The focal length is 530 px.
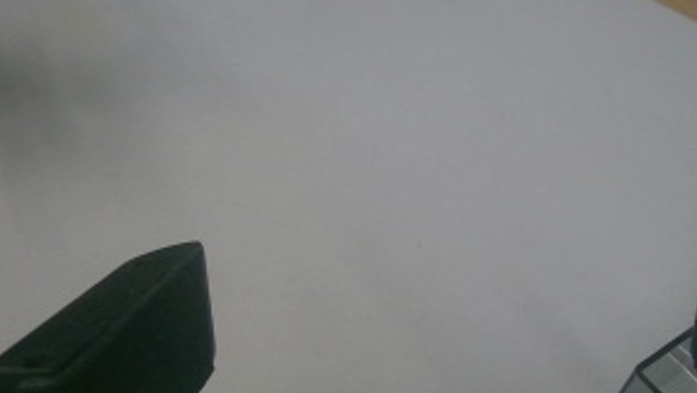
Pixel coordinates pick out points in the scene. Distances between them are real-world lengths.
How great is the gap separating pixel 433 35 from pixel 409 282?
0.723 ft

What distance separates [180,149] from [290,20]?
0.154 metres

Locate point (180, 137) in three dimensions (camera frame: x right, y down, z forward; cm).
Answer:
(-9.3, -3.3, 30.7)

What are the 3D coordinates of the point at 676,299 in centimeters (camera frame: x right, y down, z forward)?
(14.2, 4.4, 21.4)

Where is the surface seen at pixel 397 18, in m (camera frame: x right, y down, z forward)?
(0.037, -0.133, 0.401)

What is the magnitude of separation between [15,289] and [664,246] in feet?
0.954

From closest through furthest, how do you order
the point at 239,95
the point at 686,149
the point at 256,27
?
1. the point at 686,149
2. the point at 239,95
3. the point at 256,27

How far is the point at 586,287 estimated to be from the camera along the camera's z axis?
0.221 m

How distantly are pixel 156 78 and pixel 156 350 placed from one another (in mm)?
305

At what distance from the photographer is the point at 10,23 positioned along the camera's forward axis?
0.405 meters

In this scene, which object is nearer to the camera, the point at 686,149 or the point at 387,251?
the point at 387,251

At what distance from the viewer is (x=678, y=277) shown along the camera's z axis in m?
0.222

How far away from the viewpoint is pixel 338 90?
0.334 metres

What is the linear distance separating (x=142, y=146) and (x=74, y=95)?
73mm

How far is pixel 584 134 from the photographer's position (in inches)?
11.65

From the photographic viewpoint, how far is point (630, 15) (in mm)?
398

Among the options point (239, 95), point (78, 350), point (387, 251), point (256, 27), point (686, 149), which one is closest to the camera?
point (78, 350)

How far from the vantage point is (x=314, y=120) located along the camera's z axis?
315 mm

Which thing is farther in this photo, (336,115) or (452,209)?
(336,115)

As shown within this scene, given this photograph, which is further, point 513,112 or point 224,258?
point 513,112

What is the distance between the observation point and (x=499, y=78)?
339 mm

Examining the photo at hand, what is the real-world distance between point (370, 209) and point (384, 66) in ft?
0.430

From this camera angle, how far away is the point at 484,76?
341mm
